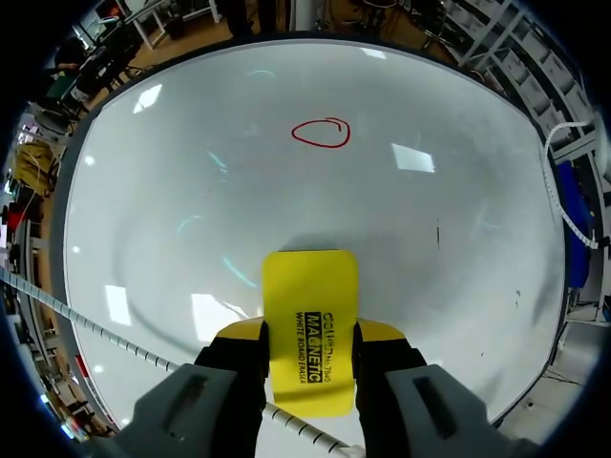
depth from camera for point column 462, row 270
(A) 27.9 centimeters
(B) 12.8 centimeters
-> (B)
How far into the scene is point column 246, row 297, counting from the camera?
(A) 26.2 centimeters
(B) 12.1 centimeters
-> (B)
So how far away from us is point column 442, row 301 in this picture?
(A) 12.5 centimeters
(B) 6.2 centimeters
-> (A)
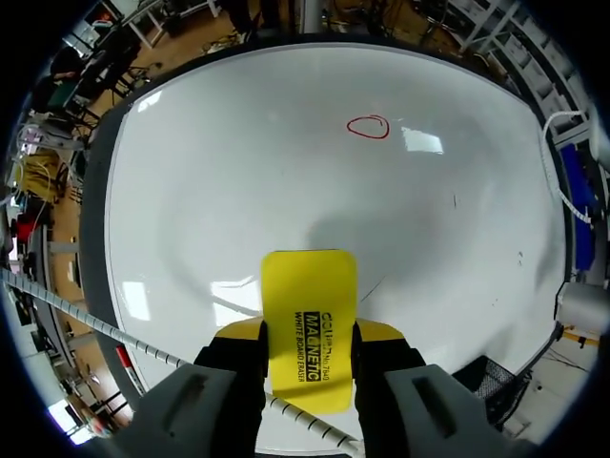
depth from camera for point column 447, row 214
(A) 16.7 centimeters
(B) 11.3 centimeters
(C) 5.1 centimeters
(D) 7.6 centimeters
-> (A)
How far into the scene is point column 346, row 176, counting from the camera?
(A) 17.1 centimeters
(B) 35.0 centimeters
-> (A)
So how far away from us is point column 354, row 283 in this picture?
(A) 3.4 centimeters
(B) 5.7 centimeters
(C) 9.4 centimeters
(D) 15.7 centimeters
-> (C)
